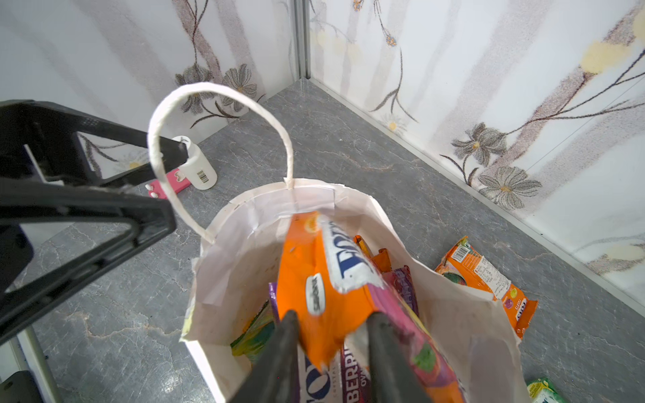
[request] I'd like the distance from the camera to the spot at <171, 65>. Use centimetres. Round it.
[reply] Around 44cm.
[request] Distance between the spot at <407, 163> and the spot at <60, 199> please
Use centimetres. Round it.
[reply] Around 54cm.
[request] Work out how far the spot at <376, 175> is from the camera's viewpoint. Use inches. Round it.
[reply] The spot at <376, 175> sits about 20in away.
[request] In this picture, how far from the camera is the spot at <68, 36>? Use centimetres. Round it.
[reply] Roughly 33cm.
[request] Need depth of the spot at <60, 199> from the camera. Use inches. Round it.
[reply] 3in from the camera.
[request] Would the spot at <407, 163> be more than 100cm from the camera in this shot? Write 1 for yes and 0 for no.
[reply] 0
